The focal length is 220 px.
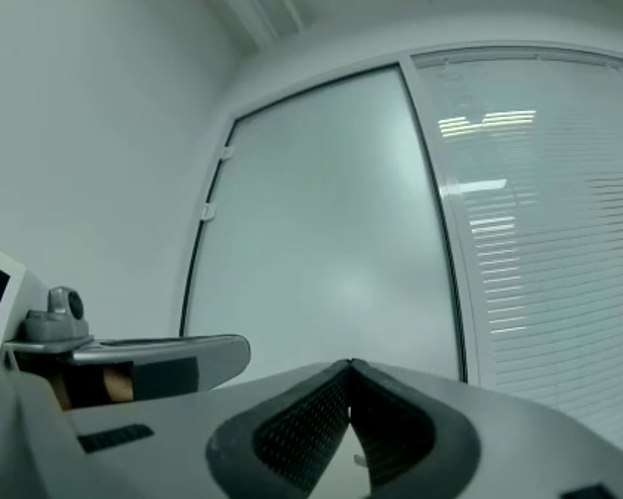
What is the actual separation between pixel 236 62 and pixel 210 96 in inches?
21.55

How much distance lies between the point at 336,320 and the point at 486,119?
2.452ft

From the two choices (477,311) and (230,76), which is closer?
(477,311)

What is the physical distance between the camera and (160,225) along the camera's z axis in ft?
3.283

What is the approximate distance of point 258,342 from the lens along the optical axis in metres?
0.613

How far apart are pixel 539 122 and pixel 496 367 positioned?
726 millimetres

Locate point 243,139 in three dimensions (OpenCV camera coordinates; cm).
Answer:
(-34.5, -53.0, 103.5)

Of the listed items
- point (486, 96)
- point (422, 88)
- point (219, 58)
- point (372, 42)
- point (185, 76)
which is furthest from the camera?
point (219, 58)

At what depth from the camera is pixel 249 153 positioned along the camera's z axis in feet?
3.154

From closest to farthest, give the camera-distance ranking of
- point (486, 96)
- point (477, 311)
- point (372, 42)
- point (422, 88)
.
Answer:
point (477, 311)
point (486, 96)
point (422, 88)
point (372, 42)

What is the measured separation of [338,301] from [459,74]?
0.932m

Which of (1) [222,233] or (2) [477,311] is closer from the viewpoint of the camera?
(2) [477,311]

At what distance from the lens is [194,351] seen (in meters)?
0.124

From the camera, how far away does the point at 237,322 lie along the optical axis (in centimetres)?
67.4

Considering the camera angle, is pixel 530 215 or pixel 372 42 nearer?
pixel 530 215

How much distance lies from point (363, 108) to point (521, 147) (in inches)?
22.15

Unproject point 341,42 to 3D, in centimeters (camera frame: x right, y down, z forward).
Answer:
(12.1, -120.0, 101.1)

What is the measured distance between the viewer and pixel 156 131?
982 mm

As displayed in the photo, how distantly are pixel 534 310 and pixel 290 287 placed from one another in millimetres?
600

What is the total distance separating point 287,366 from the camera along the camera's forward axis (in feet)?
1.800

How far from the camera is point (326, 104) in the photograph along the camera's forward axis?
851mm

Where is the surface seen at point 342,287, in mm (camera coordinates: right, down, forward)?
(77, 97, 552)

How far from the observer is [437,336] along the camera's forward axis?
0.411m
